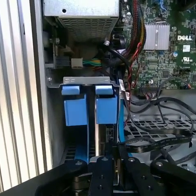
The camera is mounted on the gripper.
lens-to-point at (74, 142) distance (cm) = 27
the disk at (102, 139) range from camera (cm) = 17
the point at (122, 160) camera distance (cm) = 11
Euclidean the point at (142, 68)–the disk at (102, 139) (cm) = 17
